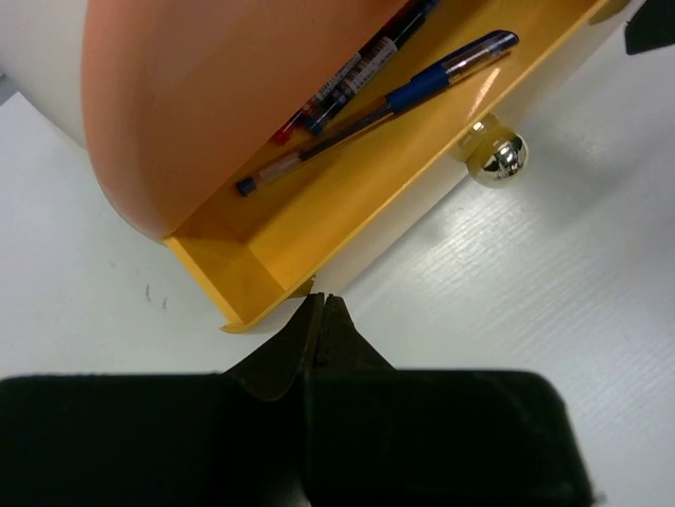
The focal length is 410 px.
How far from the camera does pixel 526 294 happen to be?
0.280 meters

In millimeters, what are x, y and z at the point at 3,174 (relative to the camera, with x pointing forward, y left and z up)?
(350, 289, 68)

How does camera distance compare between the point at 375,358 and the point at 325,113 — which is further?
the point at 325,113

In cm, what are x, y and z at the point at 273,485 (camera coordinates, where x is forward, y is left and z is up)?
(6.0, 1.0, -3.4)

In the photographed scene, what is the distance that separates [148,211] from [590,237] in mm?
271

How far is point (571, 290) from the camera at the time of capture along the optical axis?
0.276m

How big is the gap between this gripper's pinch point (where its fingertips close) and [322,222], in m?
0.082

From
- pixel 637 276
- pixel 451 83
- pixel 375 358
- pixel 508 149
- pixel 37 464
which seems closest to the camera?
pixel 37 464

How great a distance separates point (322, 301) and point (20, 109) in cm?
37.3

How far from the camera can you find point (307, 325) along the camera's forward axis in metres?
0.110

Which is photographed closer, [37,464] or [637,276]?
[37,464]

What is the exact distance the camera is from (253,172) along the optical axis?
0.748 ft

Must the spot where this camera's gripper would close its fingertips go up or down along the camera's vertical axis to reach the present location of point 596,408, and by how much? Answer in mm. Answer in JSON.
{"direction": "down", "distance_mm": 82}

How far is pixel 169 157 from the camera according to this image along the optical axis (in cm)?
12.7

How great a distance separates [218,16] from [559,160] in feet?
0.846

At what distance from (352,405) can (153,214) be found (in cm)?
13.4

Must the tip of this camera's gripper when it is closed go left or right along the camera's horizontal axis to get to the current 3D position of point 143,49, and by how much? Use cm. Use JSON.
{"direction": "left", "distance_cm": 3.9}

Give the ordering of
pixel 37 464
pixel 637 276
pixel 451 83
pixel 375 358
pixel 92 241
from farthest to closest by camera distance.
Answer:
pixel 92 241 > pixel 637 276 > pixel 451 83 > pixel 375 358 > pixel 37 464

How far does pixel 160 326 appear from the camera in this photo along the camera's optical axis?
31.8cm

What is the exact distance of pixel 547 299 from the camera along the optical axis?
0.278 m

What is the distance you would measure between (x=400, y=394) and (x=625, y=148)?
320mm

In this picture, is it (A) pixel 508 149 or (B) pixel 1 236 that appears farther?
(B) pixel 1 236

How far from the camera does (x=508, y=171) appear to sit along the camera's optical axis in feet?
0.504

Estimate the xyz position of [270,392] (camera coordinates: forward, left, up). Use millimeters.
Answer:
(66, 11, -22)

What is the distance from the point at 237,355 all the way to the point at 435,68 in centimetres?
23.2

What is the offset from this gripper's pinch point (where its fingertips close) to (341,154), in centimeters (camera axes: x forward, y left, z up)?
(7.4, -0.7, 7.2)

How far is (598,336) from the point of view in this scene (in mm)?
272
